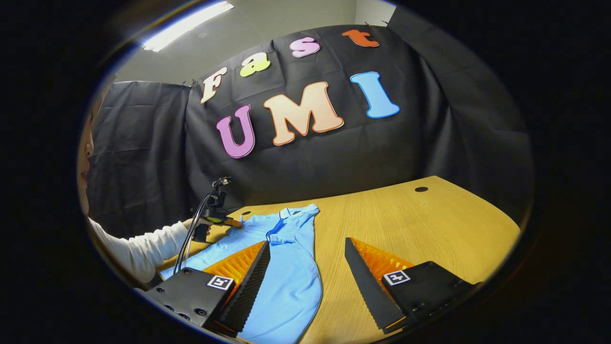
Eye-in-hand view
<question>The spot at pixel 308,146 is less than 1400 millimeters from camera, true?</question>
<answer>Yep</answer>
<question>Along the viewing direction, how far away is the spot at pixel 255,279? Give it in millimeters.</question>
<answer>The depth is 81 millimeters.</answer>
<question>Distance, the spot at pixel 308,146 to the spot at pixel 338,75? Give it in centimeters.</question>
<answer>Close to 46.8 centimeters.</answer>
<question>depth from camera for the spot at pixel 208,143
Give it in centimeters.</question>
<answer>That's 84.2 centimeters.</answer>
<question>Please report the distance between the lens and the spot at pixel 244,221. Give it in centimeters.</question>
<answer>Estimated at 61.2 centimeters.</answer>
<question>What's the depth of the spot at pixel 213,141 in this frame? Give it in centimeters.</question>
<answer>Approximately 84.3 centimeters.</answer>
